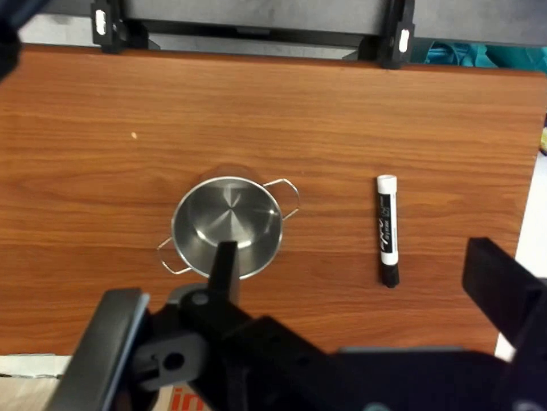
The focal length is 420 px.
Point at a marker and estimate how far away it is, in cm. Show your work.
Pixel: (387, 228)
Edges: (385, 174), (389, 287)
Size in pixels = √((389 - 385)² + (287 - 174)²) = 113 px
Physical size ≈ 12.5 cm
Depth = focal length × physical size / size in pixels = 420 × 12.5 / 113 = 46.5 cm
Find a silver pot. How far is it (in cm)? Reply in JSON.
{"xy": [224, 216], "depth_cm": 43.2}
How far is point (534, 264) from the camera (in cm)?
145.1
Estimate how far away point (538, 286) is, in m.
0.117
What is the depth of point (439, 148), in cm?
42.8
